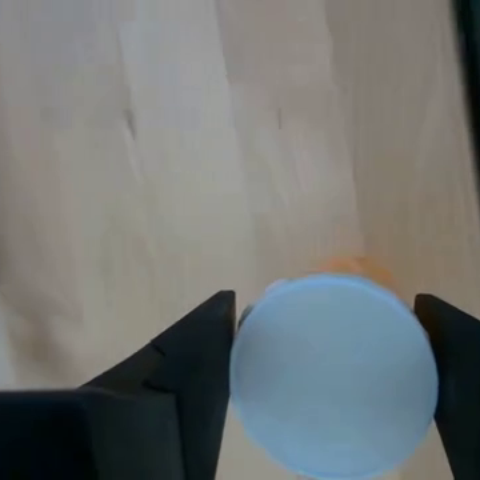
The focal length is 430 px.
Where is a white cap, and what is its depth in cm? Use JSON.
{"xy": [332, 360], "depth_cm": 8.9}
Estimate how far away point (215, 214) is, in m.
0.199
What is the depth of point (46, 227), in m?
0.213
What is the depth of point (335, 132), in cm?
18.8
